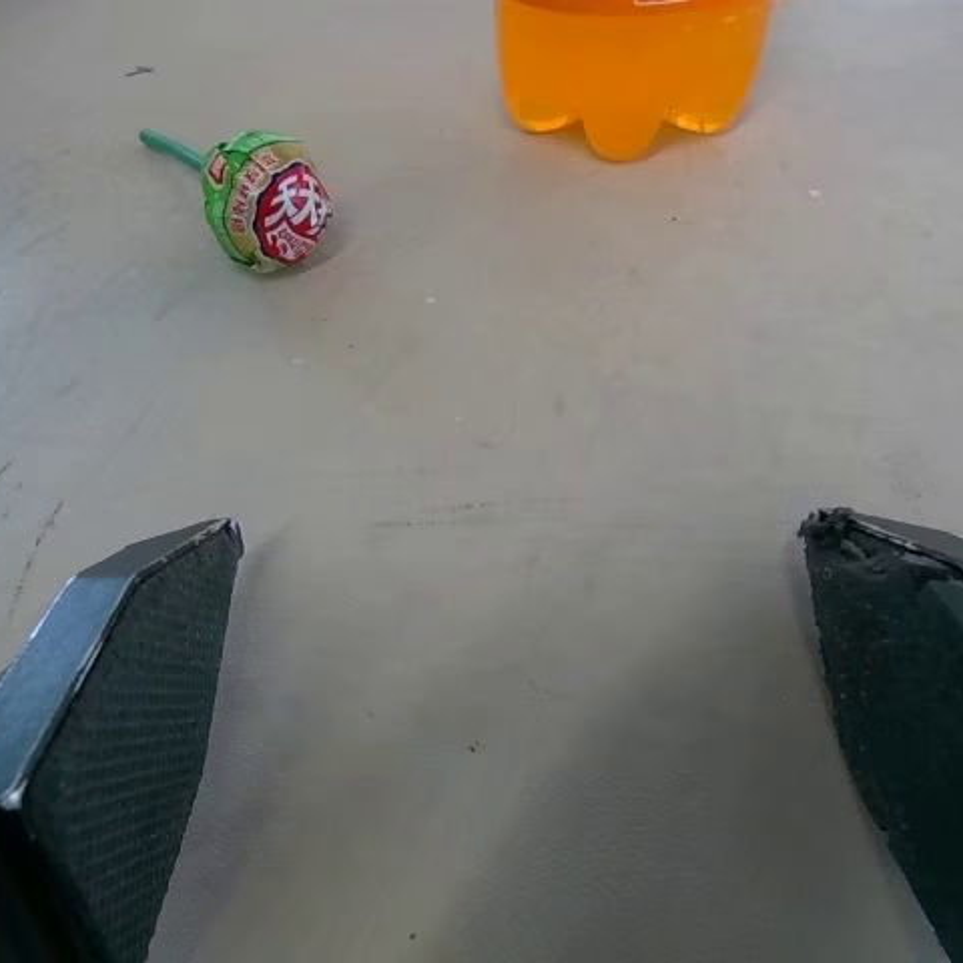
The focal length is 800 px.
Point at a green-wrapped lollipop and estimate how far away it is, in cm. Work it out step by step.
Location: (265, 195)
Edges: (205, 207), (295, 140)
Apparent span = √((295 - 205)² + (207 - 140)²) = 112 px
Real span ≈ 2.2 cm
Distance = focal length × real span / apparent span = 800 × 2.2 / 112 = 15.7 cm
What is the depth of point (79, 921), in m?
0.06
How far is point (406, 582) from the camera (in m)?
0.11
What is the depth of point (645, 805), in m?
0.09
